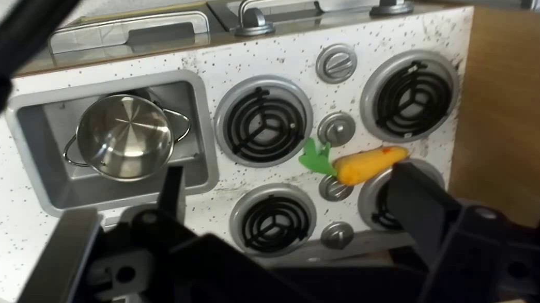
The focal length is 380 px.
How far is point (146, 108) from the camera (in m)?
0.516
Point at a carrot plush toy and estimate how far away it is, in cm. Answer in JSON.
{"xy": [370, 165], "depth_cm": 54.9}
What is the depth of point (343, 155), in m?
0.560
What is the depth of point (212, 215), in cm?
58.7
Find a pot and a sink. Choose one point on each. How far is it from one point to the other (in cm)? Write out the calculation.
Pot: at (126, 137), depth ≈ 52.9 cm
Sink: at (210, 155), depth ≈ 54.1 cm
Offset in the image plane ≈ 12.0 cm
Depth offset = 54.1 - 52.9 = 1.2 cm
Straight-line distance = √(offset in the image plane² + depth offset²) = √(12.0² + 1.2²) = 12.1 cm
